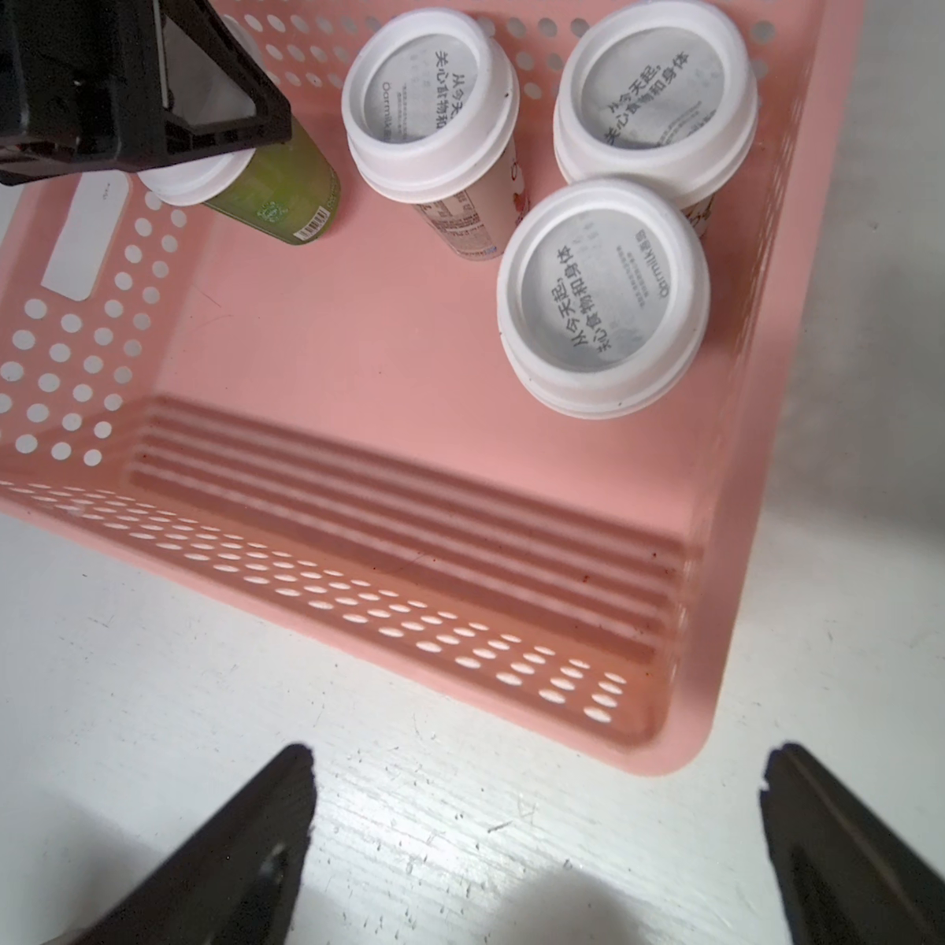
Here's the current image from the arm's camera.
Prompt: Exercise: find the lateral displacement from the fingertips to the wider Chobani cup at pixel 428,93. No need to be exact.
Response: Looks like 5 cm left.

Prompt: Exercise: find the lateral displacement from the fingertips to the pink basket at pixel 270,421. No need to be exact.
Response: Looks like 15 cm left.

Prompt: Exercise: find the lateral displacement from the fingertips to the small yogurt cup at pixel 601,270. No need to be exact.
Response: Looks like 2 cm right.

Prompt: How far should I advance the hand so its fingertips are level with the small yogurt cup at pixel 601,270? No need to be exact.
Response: 12 cm more.

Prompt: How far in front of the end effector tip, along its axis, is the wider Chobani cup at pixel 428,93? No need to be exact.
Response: Close to 19 cm.

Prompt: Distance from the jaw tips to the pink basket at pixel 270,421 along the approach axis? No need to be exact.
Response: Something like 20 cm.

